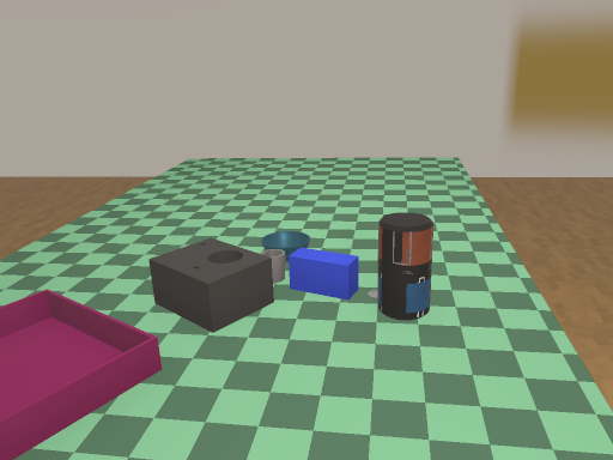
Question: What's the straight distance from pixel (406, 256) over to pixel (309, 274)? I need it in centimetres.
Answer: 16

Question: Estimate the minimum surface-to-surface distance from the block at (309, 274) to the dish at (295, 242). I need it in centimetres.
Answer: 6

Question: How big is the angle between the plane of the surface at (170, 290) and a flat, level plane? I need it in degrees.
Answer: 90

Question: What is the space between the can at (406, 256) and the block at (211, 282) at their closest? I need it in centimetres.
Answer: 14

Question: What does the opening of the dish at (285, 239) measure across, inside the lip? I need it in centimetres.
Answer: 8

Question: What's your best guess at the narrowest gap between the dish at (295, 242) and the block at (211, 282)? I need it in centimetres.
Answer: 9

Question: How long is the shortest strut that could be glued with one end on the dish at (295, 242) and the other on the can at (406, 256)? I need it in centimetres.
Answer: 18

